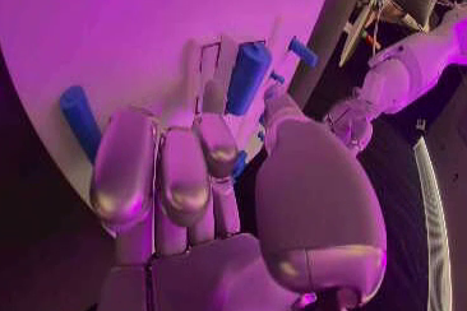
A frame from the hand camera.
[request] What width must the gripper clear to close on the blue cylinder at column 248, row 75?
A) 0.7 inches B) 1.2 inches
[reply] B) 1.2 inches
